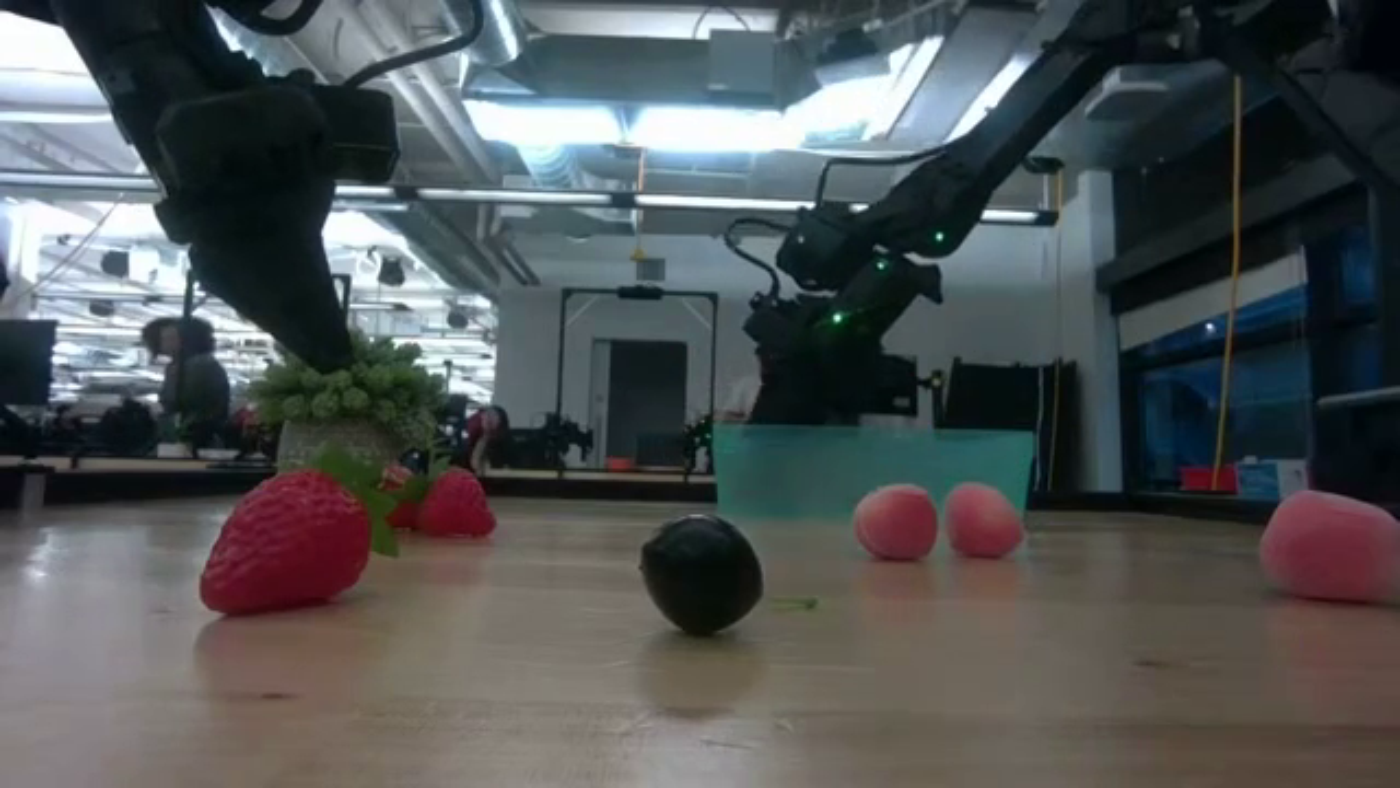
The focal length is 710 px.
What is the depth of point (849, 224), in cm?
62.4
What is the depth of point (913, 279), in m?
0.61
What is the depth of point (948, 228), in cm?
59.9
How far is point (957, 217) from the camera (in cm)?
59.5
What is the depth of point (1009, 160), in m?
0.58
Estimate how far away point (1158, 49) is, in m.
0.54
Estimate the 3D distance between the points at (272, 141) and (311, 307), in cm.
8.2
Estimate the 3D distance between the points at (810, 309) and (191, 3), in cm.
46.6
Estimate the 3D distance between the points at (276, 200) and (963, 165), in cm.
49.4
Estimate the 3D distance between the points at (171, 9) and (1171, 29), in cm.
64.0
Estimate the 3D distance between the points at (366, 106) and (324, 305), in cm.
10.6
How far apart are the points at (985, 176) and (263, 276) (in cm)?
51.6
